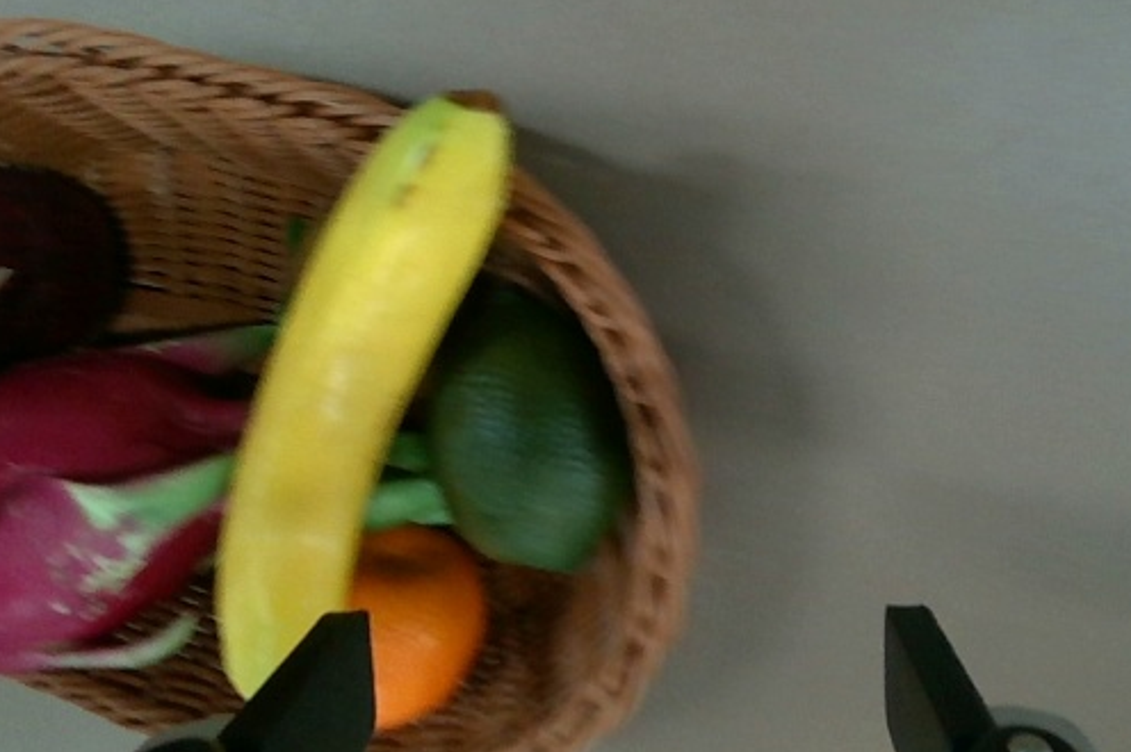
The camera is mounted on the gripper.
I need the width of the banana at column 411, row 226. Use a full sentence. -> The physical width of the banana at column 411, row 226 comes out to 4.0 centimeters.
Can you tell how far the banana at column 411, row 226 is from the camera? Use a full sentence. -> The banana at column 411, row 226 has a depth from the camera of 22.8 centimeters.
